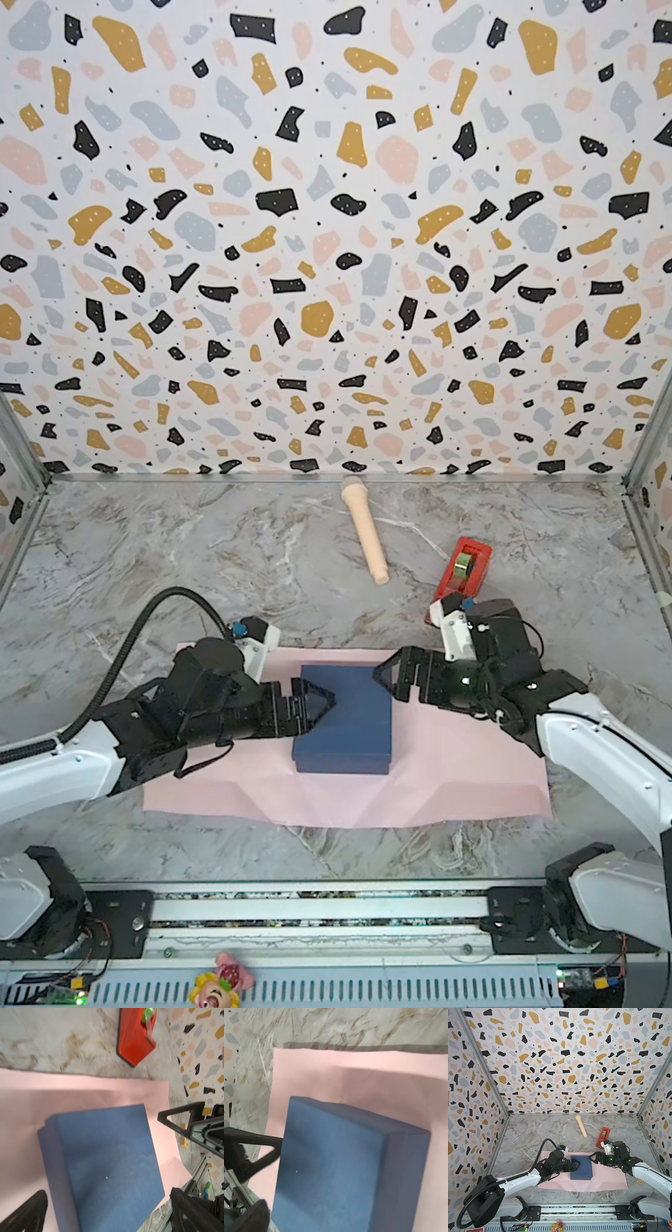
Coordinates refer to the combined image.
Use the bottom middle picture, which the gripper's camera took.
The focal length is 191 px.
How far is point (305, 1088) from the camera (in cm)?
32.4
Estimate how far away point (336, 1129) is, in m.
0.149
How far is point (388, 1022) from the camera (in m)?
0.216
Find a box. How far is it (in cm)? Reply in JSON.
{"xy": [345, 1181], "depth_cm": 13.8}
